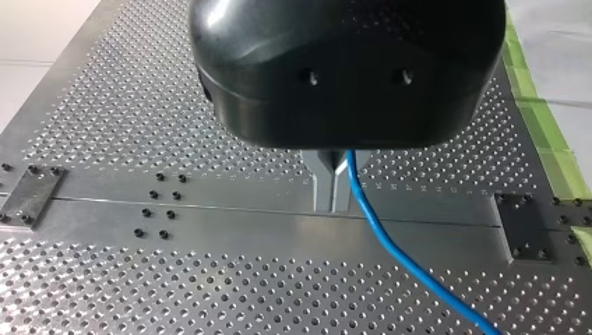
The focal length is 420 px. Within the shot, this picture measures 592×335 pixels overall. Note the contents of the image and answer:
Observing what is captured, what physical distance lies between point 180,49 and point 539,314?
2.261 feet

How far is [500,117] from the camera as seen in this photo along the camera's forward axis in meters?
0.67

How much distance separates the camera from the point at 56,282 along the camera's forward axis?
473mm

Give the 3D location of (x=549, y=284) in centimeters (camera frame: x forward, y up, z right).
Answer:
(48.5, -11.8, 28.3)

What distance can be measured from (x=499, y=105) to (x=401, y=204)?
0.916 feet

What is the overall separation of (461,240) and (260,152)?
0.29m

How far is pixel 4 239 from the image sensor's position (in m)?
0.51

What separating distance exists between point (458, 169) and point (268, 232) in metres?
0.28

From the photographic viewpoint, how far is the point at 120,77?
2.356ft

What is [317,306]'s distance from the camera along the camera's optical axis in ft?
1.53

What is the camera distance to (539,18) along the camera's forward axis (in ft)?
2.89

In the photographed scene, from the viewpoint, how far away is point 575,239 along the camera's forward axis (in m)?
0.53

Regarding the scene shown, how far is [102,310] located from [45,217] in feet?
0.53

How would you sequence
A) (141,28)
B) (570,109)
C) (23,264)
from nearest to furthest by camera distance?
(23,264) → (570,109) → (141,28)

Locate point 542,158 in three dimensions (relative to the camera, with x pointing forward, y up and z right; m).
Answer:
(0.614, 0.032, 0.348)

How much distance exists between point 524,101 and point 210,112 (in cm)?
51.0

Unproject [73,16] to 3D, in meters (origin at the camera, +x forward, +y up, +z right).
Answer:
(0.888, 0.344, -0.475)

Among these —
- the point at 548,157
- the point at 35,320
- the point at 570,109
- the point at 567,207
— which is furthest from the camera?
the point at 570,109

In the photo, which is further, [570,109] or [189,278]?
[570,109]

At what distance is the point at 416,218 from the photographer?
1.773ft

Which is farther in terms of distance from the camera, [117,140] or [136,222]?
[117,140]

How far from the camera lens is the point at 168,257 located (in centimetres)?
49.7

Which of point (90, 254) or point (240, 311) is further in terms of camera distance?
point (90, 254)
